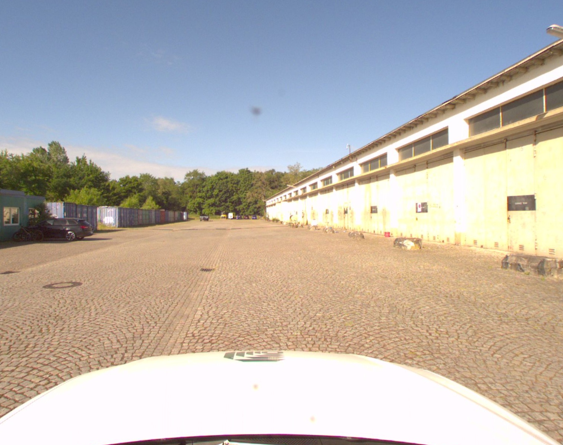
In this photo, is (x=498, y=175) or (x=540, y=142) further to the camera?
(x=498, y=175)

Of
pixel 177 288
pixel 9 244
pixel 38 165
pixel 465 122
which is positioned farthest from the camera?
pixel 38 165

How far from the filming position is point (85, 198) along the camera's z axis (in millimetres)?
49164

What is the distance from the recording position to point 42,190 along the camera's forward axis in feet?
210

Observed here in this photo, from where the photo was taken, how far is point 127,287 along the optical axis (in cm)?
751

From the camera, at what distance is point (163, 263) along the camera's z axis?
37.3ft

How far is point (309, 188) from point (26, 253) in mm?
32953

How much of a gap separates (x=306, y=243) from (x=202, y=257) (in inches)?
256

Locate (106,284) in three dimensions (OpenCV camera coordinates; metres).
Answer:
(-3.92, 1.37, 7.77)

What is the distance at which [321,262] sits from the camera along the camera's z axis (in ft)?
37.0

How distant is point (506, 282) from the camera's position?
24.7 ft

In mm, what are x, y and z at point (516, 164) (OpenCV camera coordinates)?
(7273, -1796, 12063)

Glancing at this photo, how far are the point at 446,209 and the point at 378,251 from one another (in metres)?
4.28

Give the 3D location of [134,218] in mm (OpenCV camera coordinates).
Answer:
(-21386, -583, 50659)

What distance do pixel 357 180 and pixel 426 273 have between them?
59.9 ft

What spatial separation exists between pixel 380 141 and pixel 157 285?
56.5ft

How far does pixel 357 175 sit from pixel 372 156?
2.26 metres

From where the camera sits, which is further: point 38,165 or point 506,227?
point 38,165

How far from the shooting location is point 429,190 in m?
17.2

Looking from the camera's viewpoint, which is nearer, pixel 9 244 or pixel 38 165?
pixel 9 244

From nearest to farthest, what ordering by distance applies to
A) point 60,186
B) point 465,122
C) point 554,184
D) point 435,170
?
point 554,184 < point 465,122 < point 435,170 < point 60,186

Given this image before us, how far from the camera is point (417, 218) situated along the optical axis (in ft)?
60.2

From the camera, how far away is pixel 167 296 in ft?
22.7
